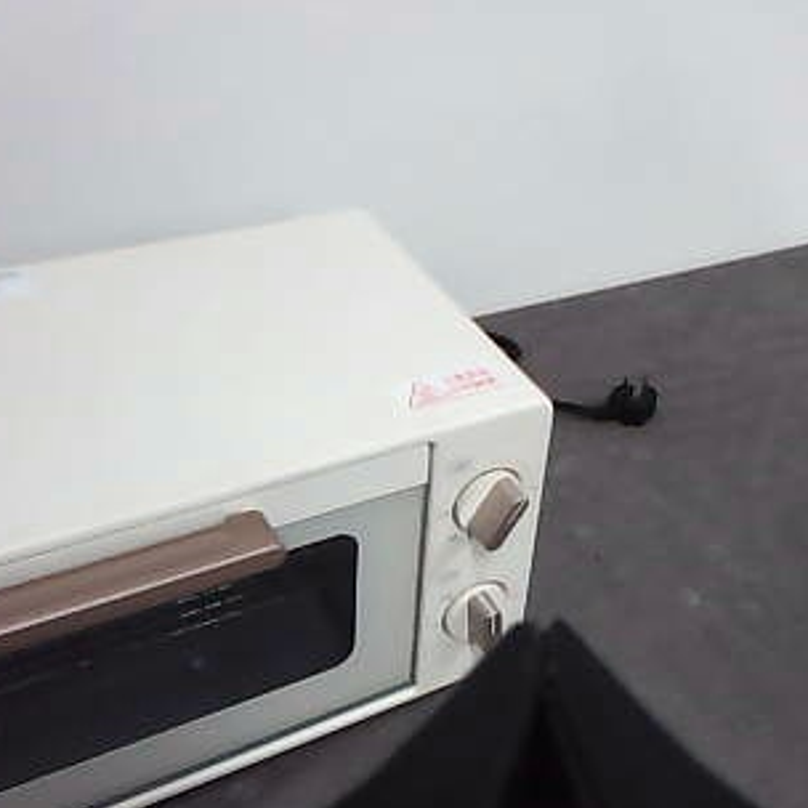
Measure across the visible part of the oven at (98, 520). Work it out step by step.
Real size: about 26.8 cm
Endpoints: (54, 261), (146, 804)
Apparent size = sqrt((146 - 54)^2 + (804 - 261)^2) = 551 px
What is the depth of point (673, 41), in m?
0.938
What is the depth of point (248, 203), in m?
0.830
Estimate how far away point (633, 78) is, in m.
0.937
